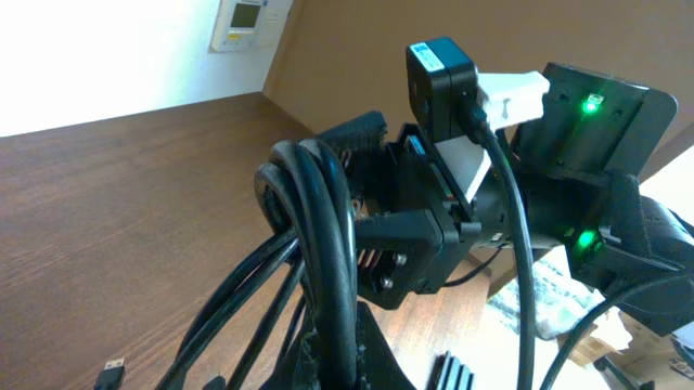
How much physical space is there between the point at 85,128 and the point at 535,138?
27.87 inches

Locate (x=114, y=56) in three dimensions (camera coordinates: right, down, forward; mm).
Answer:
(-396, -236, 592)

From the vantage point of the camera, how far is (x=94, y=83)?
59.4 centimetres

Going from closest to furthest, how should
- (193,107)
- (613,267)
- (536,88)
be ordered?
1. (536,88)
2. (613,267)
3. (193,107)

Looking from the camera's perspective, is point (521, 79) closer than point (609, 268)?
Yes

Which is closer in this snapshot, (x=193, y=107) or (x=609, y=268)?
(x=609, y=268)

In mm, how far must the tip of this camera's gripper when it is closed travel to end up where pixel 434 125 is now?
114

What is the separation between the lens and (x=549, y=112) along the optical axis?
0.677 ft

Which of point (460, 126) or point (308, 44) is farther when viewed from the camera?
point (308, 44)

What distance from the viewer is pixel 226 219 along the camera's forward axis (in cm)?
61.3

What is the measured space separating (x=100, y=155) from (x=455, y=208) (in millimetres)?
625

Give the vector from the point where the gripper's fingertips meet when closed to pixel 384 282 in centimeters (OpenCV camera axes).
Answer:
(2.1, 1.4, 9.7)

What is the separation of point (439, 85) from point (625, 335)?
2.781 m

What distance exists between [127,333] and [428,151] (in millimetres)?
415

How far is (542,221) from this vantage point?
231 millimetres

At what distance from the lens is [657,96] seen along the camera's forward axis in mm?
190

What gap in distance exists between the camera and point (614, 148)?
20.8cm

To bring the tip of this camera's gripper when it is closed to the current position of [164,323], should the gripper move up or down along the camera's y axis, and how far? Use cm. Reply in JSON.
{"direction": "down", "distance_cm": 12.8}

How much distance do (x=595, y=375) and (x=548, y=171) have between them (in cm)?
290.7

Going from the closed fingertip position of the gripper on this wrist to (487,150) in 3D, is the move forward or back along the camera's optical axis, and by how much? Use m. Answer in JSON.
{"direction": "forward", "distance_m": 0.073}

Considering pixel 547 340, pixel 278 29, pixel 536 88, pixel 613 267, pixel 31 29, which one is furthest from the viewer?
pixel 547 340

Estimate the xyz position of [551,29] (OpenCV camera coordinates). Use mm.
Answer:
(400, -326, 684)

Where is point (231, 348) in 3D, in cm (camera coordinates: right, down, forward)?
(-15.2, 19.9, 45.7)

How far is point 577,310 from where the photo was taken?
85.55 inches

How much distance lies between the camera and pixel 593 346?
89.74 inches

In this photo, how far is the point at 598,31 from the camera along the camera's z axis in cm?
65.4

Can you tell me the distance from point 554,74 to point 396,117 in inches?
27.12
